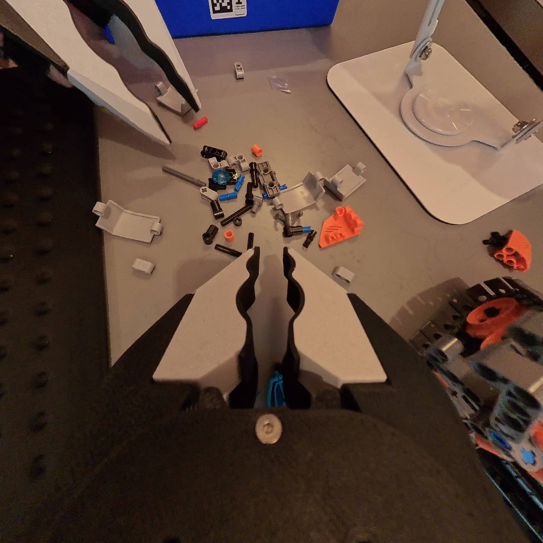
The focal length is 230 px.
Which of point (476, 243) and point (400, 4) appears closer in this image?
point (476, 243)

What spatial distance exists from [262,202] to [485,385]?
0.599ft

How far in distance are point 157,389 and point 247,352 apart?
0.026 metres

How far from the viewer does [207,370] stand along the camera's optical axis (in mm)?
65

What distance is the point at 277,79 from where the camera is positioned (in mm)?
255

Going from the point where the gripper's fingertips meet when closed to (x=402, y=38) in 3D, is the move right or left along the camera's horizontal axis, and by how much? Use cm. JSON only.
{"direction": "right", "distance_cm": 16.6}

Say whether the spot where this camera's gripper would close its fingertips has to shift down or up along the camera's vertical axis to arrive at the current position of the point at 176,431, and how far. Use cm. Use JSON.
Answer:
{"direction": "down", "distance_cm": 4.9}

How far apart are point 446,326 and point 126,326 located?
9.52 inches

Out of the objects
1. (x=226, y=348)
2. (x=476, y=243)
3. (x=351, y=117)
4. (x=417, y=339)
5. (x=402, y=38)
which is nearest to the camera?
(x=226, y=348)

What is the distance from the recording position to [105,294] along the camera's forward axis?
17.0 centimetres

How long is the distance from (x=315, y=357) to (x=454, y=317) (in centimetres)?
17.1

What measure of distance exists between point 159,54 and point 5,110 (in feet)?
0.486

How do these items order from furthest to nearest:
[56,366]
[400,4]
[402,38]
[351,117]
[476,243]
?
[400,4], [402,38], [351,117], [476,243], [56,366]

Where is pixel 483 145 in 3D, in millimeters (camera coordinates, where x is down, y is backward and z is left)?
(-131, -237, -221)

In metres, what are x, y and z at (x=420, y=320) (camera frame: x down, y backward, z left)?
(0.039, -0.181, -0.119)

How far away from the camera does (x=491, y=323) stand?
15.0cm

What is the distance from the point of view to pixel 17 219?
0.164 m

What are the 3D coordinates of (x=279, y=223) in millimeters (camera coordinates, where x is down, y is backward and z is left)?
(-42, -201, -7)

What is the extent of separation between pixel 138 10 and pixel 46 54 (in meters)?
0.066

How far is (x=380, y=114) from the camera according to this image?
24.3 cm

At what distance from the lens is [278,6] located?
257mm

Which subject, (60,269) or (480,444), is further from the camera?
(60,269)

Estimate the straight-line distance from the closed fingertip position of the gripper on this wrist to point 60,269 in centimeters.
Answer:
14.5

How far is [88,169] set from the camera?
7.57 inches

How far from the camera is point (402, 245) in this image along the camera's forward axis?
0.201 meters

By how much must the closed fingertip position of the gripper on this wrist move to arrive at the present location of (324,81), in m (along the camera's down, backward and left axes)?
(-0.201, -0.106, -0.059)

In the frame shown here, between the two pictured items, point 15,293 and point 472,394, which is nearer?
point 472,394
